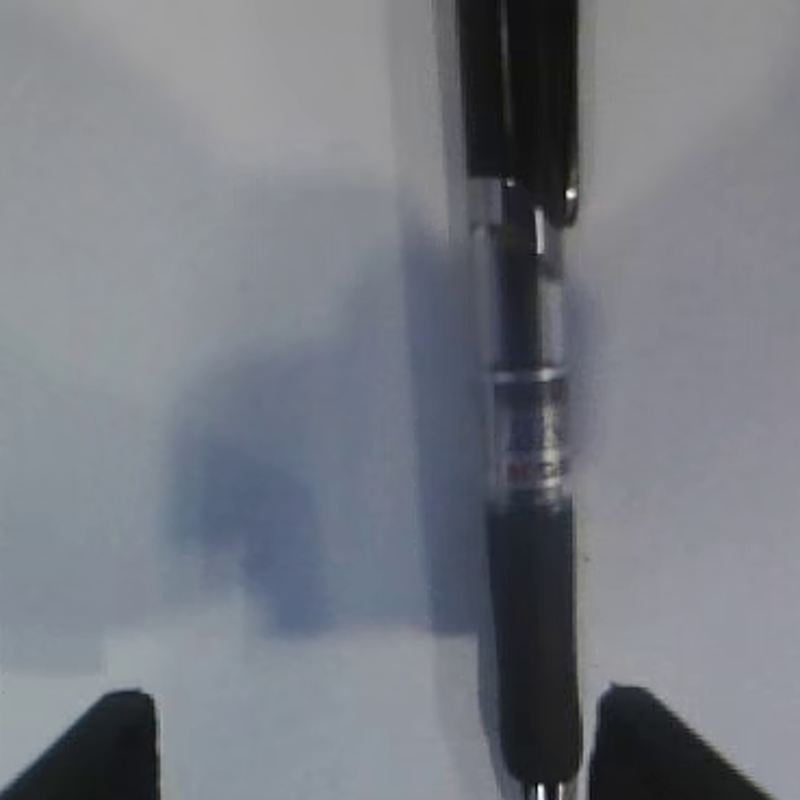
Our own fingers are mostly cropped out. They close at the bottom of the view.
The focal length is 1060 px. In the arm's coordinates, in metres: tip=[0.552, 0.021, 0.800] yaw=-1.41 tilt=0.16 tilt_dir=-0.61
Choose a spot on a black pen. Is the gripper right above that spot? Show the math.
Black pen: at (517, 42)
Spot straight below the gripper: (351, 669)
Offset right in the picture ≈ 0.019 m
Offset up in the picture ≈ 0.080 m
Picture right, in the arm's axes = (cos(yaw), sin(yaw)) = (cos(-1.41), sin(-1.41)) = (0.160, -0.987)
Picture up, in the arm's axes = (-sin(yaw), cos(yaw)) = (0.987, 0.160)
Move = offset right × picture right + offset up × picture up = 0.019 × (0.160, -0.987) + 0.080 × (0.987, 0.160) = (0.082, -0.006) m
New position = tip + move = (0.552, 0.021) + (0.082, -0.006) = (0.634, 0.015) m
Distance to move = √(0.082² + (-0.006)²) = 0.082 m
Lined up (within 0.02 m)? 0.082 ≥ 0.02, so no
